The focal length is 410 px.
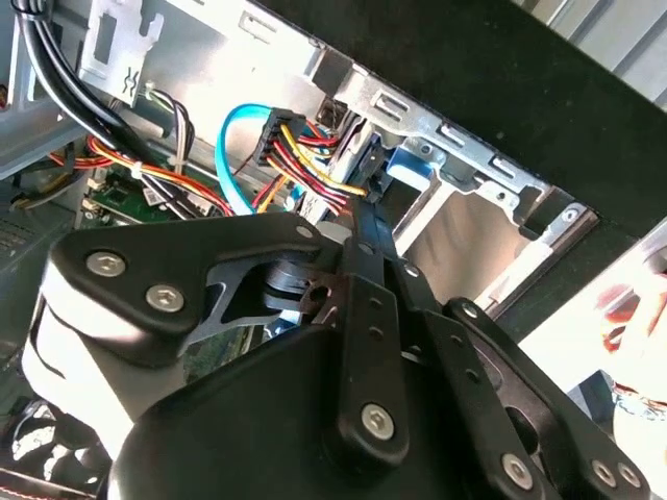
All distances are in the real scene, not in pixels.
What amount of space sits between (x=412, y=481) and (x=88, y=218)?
361mm

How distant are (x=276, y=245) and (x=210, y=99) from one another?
0.24 meters

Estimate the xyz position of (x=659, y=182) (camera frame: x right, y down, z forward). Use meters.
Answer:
(0.109, -0.022, 0.136)

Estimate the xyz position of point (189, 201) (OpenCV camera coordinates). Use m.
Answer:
(-0.093, -0.030, 0.265)

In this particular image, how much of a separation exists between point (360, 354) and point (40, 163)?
329mm

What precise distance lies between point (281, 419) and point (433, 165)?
0.12 m

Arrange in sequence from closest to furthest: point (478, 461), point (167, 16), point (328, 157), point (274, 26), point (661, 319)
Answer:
point (478, 461) → point (274, 26) → point (328, 157) → point (167, 16) → point (661, 319)

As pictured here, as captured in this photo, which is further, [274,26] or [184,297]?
[274,26]

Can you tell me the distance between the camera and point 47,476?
0.32 m

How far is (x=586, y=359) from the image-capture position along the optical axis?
42.4 centimetres

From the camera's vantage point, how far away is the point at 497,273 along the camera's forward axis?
0.20m

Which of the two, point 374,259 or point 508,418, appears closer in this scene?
point 508,418

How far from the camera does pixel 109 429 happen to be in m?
0.07

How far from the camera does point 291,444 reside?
63mm

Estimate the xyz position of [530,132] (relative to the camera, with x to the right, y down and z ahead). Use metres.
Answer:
(0.063, -0.036, 0.130)

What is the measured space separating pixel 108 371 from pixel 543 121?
133mm

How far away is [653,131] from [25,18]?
0.732 feet

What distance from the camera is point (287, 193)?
0.27m

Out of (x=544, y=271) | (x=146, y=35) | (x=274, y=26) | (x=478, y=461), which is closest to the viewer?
(x=478, y=461)

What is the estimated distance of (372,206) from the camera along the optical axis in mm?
157

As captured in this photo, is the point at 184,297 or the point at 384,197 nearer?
the point at 184,297

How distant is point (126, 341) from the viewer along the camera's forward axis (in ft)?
0.22

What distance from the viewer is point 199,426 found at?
2.31 inches
